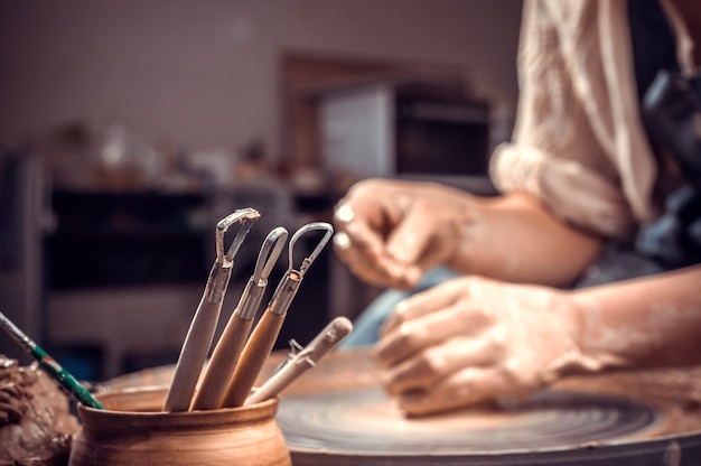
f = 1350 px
What size is the pot rim near 171,417 along its longest edge in cm? Return JSON.
Answer:
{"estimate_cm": 10.9}
How far off is the pottery tool near 206,313 from whoever took this picture in cm? Return JSON.
Answer:
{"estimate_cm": 74.0}
Estimate the actual length of the potter's wheel near 459,428. (in cm) Return JSON.
Answer:
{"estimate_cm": 31.6}
